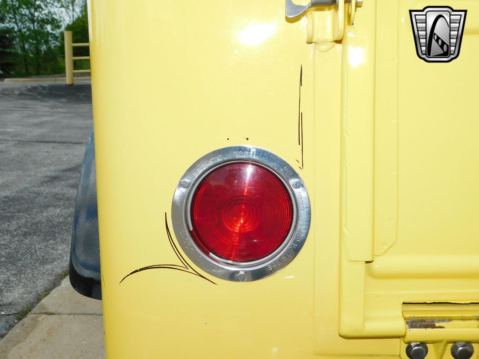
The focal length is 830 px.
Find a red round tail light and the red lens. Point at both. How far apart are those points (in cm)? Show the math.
Red round tail light: pixel (241, 213), depth ≈ 83.4 cm
Red lens: pixel (241, 212), depth ≈ 83.4 cm
Gap in the image plane ≈ 0.1 cm
Depth gap = 83.4 - 83.4 = 0.0 cm
Straight-line distance = √(gap in the image plane² + depth gap²) = √(0.1² + 0.0²) = 0.1 cm
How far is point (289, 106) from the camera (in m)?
0.810
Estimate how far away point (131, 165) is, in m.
0.822
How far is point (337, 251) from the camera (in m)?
0.827
